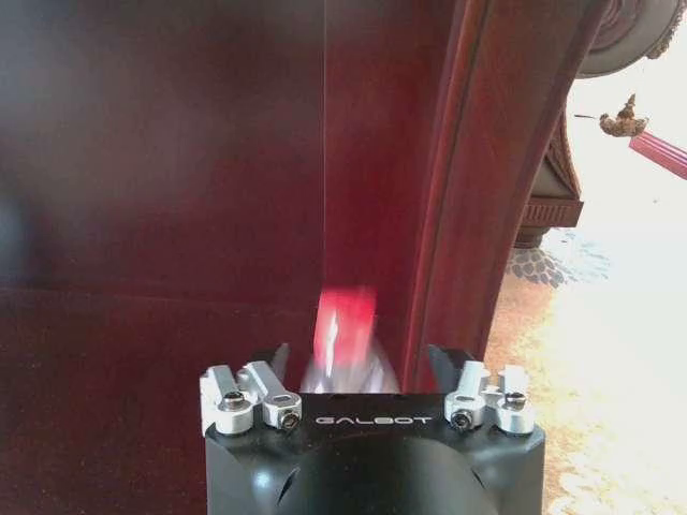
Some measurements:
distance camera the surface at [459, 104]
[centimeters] About 25.1 cm.
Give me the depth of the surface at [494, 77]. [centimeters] 24.0 cm.
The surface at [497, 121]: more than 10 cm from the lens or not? yep
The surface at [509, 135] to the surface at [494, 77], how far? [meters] That's roughly 0.038 m.
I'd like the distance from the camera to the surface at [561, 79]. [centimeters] Depth: 24.3 cm.
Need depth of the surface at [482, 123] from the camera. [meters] I'd say 0.258 m.
